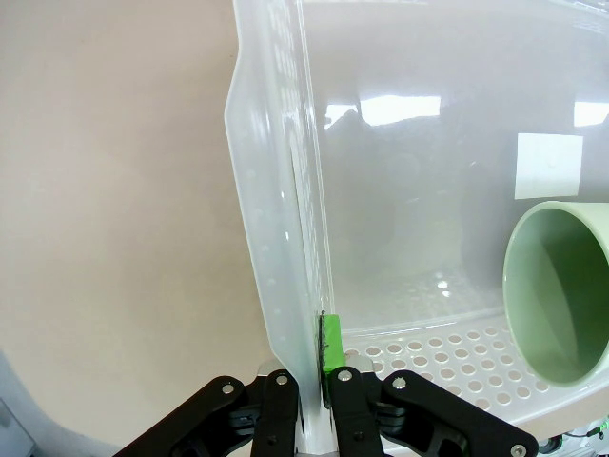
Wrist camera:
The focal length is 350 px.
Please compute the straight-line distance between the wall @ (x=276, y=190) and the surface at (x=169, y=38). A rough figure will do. 13 cm
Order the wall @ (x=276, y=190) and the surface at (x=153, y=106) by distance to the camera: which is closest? the wall @ (x=276, y=190)
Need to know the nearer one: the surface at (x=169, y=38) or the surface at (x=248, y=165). the surface at (x=248, y=165)
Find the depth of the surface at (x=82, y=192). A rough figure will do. 19 cm
